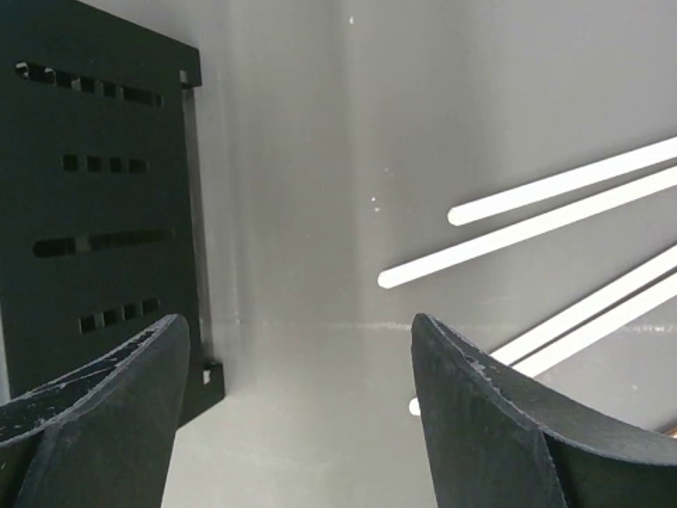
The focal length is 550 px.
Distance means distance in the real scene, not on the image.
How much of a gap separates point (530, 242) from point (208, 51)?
0.610ft

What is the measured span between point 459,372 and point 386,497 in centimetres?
19.8

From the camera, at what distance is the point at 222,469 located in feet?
1.012

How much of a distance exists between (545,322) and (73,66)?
0.721 feet

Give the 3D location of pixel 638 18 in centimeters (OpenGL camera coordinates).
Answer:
(11.7, 9.1, -21.7)

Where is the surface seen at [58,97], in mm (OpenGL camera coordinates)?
(-104, 58, -198)

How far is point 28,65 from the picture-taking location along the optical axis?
18.8 cm

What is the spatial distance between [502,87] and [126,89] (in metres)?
0.162

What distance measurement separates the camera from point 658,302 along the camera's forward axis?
22.4 centimetres

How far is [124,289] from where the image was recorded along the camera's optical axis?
0.229 meters

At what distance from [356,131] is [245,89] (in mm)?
64

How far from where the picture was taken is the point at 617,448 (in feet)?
0.219

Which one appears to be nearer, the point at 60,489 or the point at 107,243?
the point at 60,489

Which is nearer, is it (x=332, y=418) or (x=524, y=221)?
(x=524, y=221)

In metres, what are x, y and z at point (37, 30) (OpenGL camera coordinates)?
(-0.108, 0.080, -0.190)

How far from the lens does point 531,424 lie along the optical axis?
79 millimetres

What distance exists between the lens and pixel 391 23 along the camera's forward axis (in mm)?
249

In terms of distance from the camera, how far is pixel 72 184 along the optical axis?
204 mm

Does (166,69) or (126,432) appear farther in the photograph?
(166,69)

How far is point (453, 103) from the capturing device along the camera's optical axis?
0.799 feet

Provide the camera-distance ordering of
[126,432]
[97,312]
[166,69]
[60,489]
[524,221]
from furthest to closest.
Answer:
[166,69] → [524,221] → [97,312] → [126,432] → [60,489]

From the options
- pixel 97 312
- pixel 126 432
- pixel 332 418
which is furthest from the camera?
pixel 332 418

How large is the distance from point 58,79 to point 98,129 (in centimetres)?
2.5
